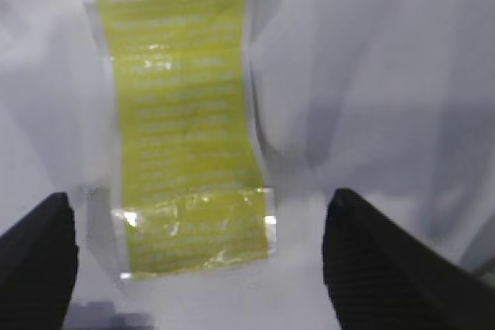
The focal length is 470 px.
How far does the hand have to reach forward to get level with the zigzag-folded yellow paper strip? Give it in m.
0.01 metres
Verify: TCP axis passes within 0.01 metres of the zigzag-folded yellow paper strip.
(a) Yes (b) No
(b) No
